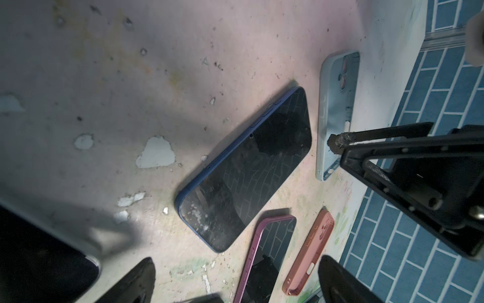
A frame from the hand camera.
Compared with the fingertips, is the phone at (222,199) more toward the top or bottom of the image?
top
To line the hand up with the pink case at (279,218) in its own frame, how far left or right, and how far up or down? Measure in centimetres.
right by 5.2 centimetres, down by 4.9 centimetres
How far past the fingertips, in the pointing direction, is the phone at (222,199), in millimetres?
45 millimetres
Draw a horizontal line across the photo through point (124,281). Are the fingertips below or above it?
above
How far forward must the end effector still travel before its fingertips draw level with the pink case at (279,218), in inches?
3.4 inches
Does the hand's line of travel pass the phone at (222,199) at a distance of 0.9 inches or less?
yes
